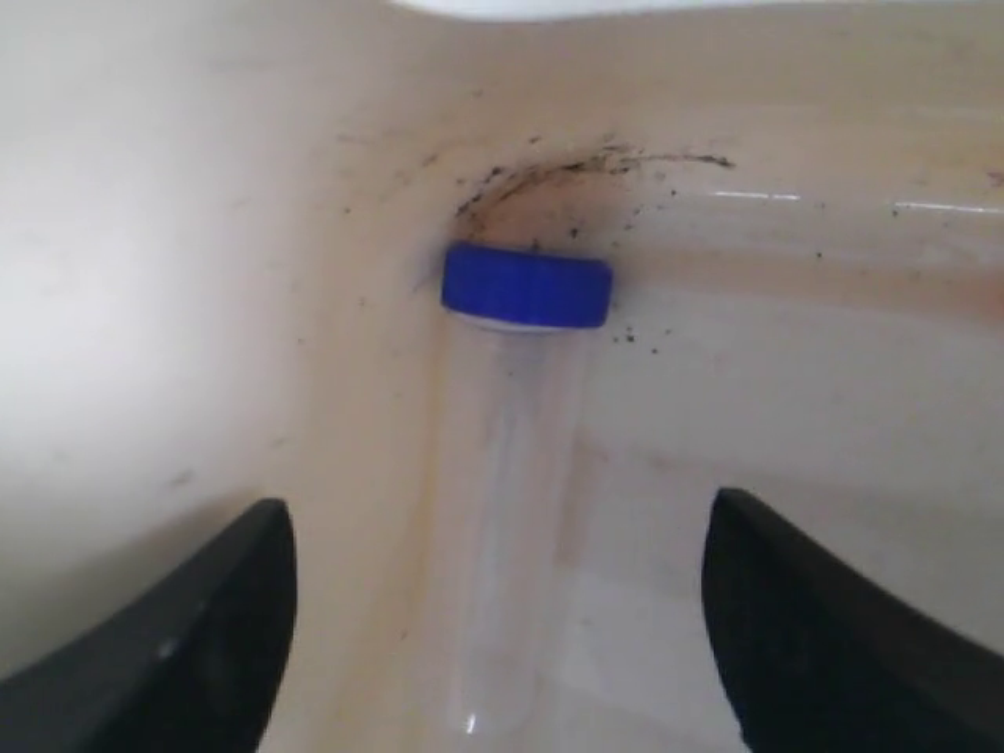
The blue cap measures 13 mm across.
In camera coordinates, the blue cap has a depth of 144 mm.
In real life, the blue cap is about 33 mm long.
